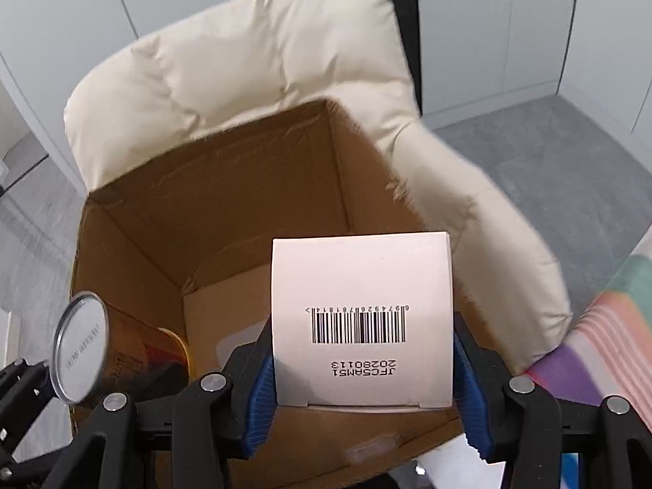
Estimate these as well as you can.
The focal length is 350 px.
est. length of the barcode near x=372, y=324 (cm): 2.5
more remote of the barcode near x=372, y=324 and the cardboard box near x=176, y=238: cardboard box
d(the cardboard box near x=176, y=238, the barcode near x=372, y=324) (cm): 36.0
